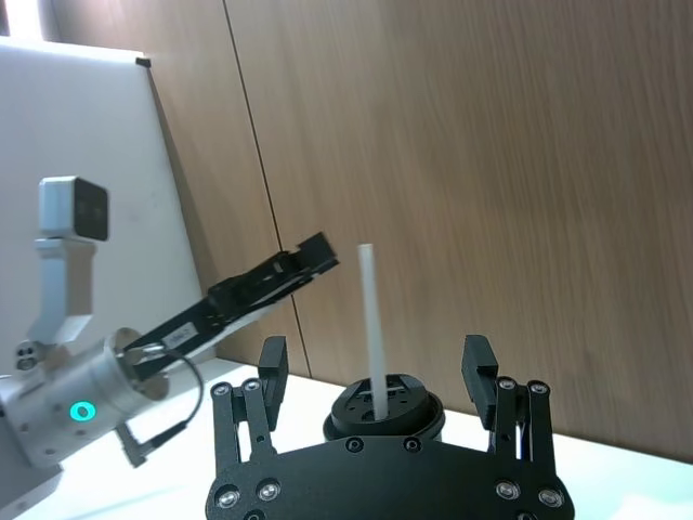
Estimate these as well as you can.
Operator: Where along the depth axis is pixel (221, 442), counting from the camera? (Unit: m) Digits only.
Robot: 0.131
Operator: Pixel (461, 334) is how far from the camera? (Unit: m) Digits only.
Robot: 0.454
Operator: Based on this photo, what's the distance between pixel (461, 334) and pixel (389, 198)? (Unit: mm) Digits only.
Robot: 168
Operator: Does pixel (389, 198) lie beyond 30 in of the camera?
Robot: No.
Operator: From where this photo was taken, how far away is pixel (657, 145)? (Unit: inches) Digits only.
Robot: 11.4
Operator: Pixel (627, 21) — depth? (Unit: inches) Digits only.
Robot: 11.2
